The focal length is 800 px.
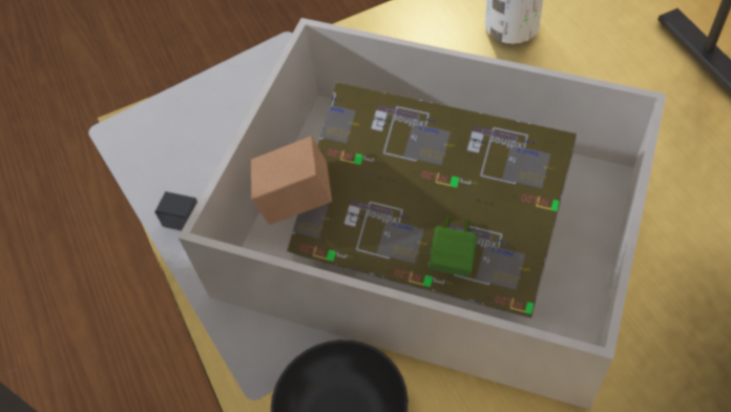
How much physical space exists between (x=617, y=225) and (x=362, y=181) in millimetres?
282

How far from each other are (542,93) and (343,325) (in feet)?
1.060

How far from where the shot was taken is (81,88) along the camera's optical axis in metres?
2.042

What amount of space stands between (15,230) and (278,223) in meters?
1.155

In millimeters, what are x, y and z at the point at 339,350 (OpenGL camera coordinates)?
(-25, -140, -770)

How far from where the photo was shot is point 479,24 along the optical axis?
3.401ft

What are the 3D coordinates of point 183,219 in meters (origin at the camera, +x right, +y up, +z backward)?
(-0.195, -0.014, -0.864)

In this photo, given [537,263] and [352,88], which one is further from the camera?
[352,88]

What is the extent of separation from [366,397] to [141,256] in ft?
3.609

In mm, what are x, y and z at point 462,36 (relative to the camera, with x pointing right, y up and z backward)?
(126, 219, -1027)

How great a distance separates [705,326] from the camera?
778mm

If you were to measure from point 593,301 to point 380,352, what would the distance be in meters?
0.227

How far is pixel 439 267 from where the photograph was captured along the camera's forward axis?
28.91 inches

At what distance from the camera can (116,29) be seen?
215.3 cm

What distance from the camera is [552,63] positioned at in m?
0.989

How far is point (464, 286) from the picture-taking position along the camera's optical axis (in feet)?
2.467

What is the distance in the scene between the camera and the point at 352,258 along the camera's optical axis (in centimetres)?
78.2

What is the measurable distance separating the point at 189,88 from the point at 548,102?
0.448m

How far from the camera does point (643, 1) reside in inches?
40.87

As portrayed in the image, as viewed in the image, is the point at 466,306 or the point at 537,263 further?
the point at 466,306
